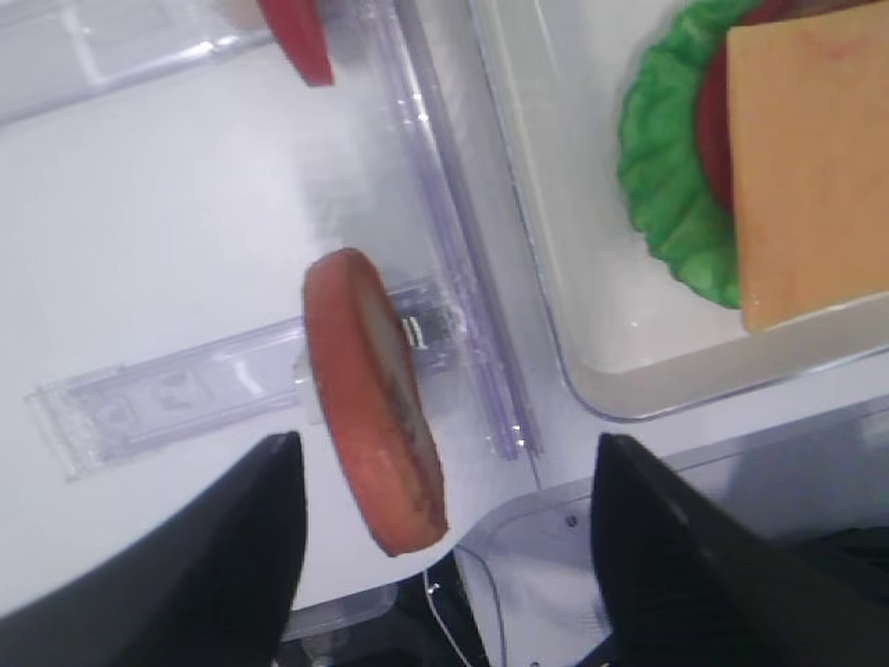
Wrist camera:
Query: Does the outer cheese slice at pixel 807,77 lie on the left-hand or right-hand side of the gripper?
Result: Right, no doubt.
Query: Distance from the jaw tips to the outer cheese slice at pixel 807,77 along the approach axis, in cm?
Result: 10.4 cm more.
